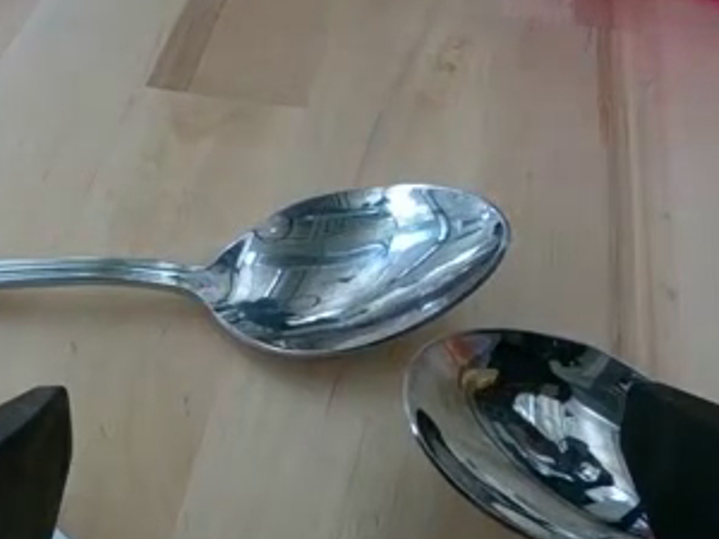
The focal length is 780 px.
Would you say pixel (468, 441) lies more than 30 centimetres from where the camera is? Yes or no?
no
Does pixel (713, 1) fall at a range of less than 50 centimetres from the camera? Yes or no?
yes
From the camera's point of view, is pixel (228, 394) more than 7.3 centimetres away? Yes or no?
yes
